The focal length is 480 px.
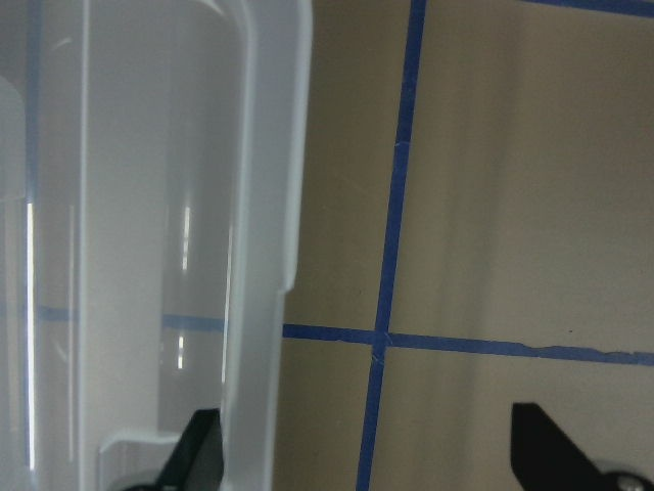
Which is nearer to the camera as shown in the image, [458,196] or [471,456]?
[458,196]

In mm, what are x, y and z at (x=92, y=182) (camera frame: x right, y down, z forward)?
(-155, -41, 312)

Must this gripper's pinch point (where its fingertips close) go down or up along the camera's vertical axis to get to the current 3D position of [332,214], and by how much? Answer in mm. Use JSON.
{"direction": "up", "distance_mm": 79}

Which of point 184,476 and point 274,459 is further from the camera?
point 274,459

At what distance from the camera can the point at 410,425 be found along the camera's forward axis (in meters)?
0.346

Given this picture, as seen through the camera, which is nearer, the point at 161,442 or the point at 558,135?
the point at 558,135

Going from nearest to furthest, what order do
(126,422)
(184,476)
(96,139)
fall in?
(184,476) → (96,139) → (126,422)

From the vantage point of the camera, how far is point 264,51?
0.996ft

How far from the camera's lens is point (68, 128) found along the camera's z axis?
1.004 ft

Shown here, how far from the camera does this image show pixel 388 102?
0.311 m

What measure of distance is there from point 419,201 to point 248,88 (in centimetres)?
13.4

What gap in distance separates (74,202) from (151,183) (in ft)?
0.173

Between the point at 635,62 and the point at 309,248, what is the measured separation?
0.249 metres

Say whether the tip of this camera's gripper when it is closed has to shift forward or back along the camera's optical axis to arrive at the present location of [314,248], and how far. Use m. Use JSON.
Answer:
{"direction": "forward", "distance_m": 0.164}

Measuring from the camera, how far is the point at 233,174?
0.314 m

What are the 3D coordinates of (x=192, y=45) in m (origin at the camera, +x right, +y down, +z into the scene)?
(-0.087, -0.127, 0.301)

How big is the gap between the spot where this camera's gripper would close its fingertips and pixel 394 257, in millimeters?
177

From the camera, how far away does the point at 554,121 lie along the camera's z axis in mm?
317

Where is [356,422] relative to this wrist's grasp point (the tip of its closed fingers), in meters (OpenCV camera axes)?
(0.008, 0.071, 0.184)

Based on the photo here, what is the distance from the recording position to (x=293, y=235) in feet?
1.056

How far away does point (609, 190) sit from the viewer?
0.325 meters

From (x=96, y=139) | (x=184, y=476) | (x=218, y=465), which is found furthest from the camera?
(x=96, y=139)

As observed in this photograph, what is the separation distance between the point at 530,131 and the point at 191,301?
25.6 cm

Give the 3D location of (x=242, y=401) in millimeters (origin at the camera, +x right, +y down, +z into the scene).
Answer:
(-62, 111, 339)

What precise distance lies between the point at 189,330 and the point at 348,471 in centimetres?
15.6

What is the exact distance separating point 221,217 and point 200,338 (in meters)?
0.086

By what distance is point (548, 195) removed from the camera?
1.063 ft
